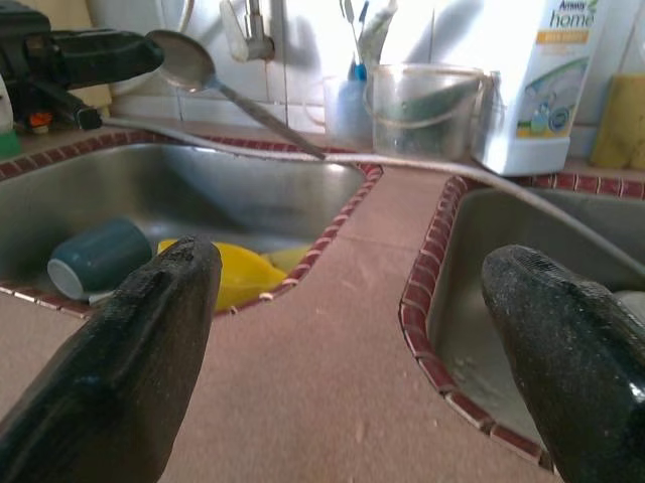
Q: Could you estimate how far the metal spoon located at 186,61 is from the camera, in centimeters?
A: approx. 30.5 centimeters
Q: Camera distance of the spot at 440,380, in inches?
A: approx. 7.1 inches
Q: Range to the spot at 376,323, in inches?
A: approx. 8.4 inches
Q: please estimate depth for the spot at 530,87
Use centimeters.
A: approx. 35.9 centimeters
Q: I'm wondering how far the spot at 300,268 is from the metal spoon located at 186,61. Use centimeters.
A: approx. 18.1 centimeters
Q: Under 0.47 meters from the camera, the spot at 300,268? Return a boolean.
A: true
